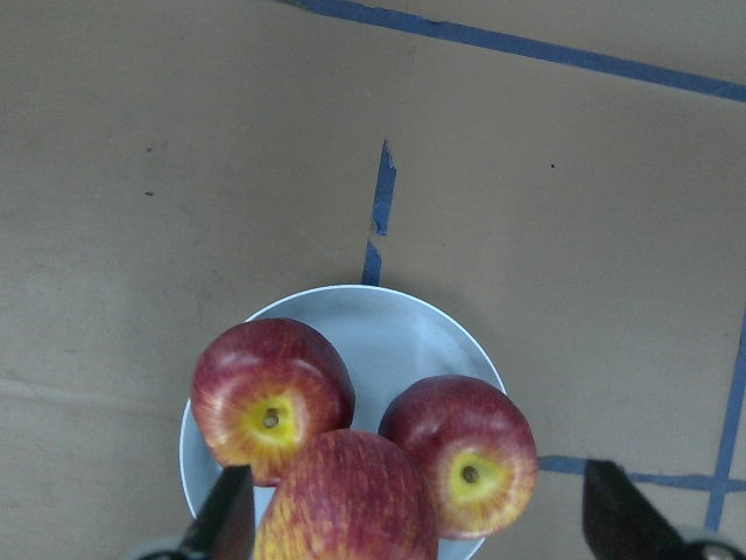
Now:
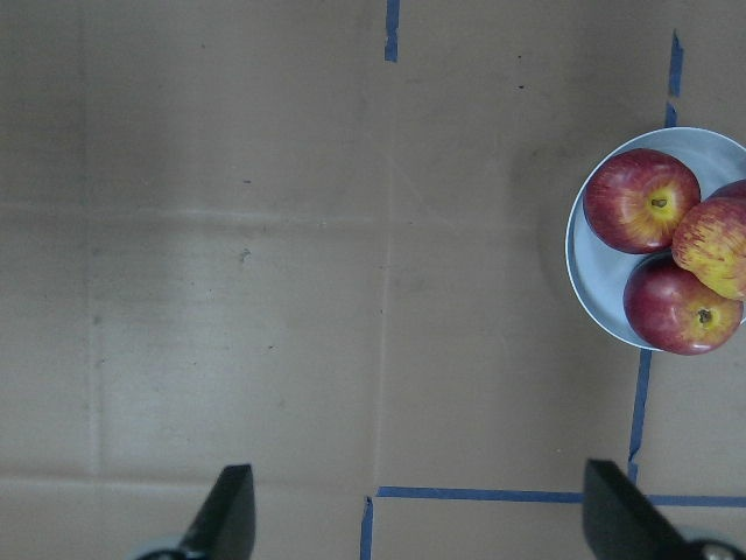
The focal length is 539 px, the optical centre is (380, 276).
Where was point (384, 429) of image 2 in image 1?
out of view
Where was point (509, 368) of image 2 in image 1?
out of view
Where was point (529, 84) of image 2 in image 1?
[162, 191]
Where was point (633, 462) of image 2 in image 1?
out of view
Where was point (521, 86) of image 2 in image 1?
[149, 193]
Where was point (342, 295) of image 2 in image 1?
out of view
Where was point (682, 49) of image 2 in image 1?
[394, 169]
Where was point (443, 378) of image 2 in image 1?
out of view
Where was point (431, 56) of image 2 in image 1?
[13, 131]
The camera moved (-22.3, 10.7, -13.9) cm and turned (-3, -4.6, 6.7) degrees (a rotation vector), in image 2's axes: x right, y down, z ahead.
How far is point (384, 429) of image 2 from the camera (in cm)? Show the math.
Match in image 1: out of view, so can't triangulate
Depth ≈ 47.4 cm
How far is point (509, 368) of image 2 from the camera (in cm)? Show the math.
Match in image 1: out of view, so can't triangulate
Depth ≈ 46.8 cm
